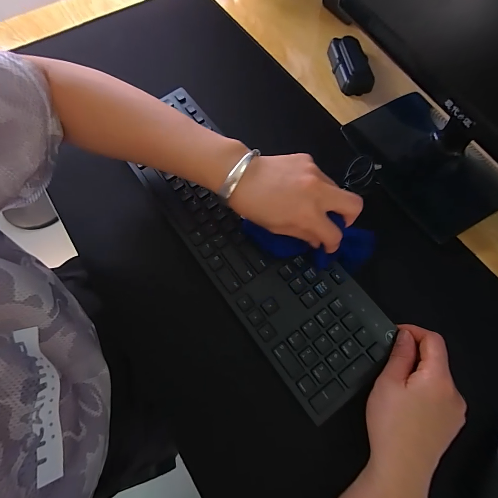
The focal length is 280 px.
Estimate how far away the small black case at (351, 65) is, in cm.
44.4
